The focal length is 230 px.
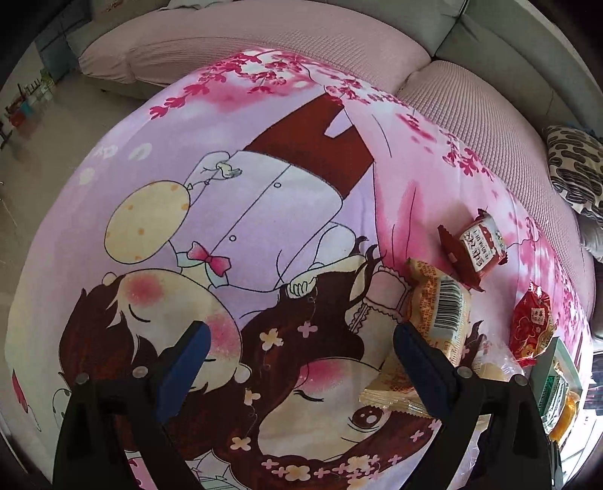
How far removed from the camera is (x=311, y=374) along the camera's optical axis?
12.6 centimetres

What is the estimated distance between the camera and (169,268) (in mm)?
121

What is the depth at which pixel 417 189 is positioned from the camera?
166mm

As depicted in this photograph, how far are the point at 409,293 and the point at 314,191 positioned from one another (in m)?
0.10

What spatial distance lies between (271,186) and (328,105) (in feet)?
0.37

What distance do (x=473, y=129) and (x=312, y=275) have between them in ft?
1.14

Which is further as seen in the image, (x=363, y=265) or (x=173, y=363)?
(x=363, y=265)

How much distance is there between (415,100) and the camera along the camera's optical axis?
262mm

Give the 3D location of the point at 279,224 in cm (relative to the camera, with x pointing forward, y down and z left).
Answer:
(13.7, -2.1, 1.3)

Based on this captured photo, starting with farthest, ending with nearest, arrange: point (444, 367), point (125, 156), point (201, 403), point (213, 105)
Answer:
point (213, 105)
point (125, 156)
point (201, 403)
point (444, 367)

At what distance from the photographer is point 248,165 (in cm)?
14.4

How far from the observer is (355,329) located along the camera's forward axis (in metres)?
0.14

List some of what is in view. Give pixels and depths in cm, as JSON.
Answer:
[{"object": "dark red bar", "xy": [475, 249], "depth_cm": 14.1}, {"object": "beige packet", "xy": [441, 313], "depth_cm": 10.7}]

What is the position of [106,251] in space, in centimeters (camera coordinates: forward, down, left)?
(11.6, -0.5, 13.1)

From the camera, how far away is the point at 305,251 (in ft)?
0.45

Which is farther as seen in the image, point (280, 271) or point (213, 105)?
point (213, 105)

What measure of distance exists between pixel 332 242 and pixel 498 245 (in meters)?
0.15

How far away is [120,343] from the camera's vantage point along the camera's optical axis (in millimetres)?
107
